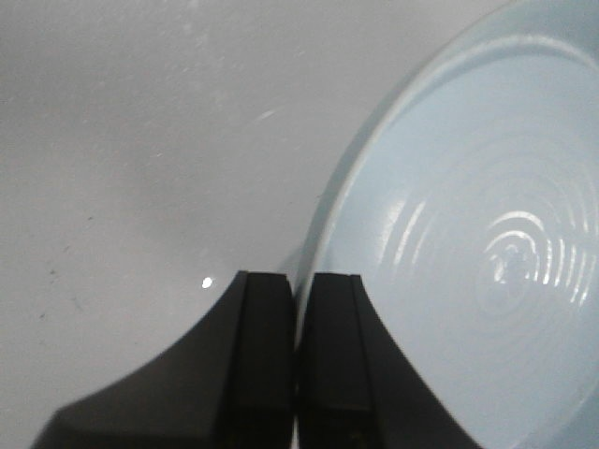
**Tell me the distance from the viewpoint to the point at 163,166.**
222 millimetres.

**How far into the scene is the point at 23,213, counting from the camera?**
209 millimetres.

**Which one is closer up, the point at 411,409 or the point at 198,153?**
The point at 411,409.

**Which is nearer to the camera, would you say: the point at 159,42 or the point at 449,420?**
The point at 449,420.

